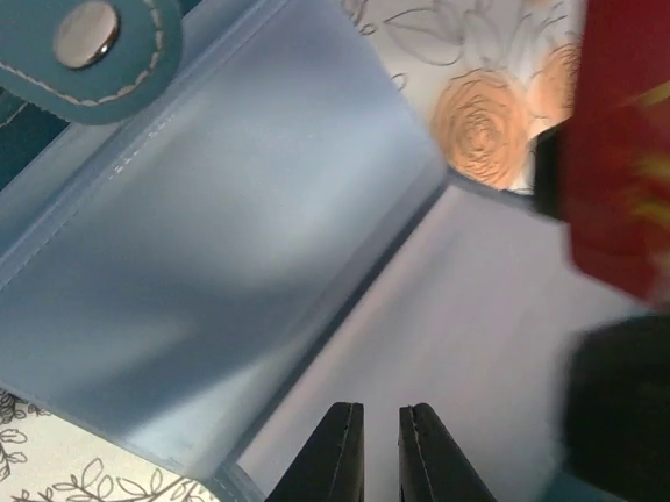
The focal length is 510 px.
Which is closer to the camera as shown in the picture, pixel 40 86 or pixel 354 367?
pixel 40 86

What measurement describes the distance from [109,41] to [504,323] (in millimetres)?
90

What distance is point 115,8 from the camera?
6.6 cm

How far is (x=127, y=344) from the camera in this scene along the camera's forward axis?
0.092 meters

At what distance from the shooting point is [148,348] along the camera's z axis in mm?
95

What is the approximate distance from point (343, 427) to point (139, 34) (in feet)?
0.207

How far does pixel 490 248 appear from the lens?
11.8cm

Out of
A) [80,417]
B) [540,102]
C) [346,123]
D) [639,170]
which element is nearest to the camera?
[639,170]

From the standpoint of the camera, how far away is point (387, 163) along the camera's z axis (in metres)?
0.117

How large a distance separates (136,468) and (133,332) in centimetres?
4.6

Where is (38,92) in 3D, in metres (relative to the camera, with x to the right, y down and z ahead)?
(-0.038, -0.021, 0.068)

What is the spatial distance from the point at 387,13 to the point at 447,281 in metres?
0.070

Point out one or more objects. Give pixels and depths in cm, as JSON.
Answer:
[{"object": "metal snap", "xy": [86, 34], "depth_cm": 6.6}, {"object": "red card", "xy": [658, 122], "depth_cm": 5.2}]

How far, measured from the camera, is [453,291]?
0.117 metres

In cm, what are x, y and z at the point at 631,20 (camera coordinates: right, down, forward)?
(3.0, -2.4, 4.9)

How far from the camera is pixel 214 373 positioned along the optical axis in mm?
105

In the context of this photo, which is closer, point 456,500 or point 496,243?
point 456,500

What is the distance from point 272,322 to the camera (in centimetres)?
11.1
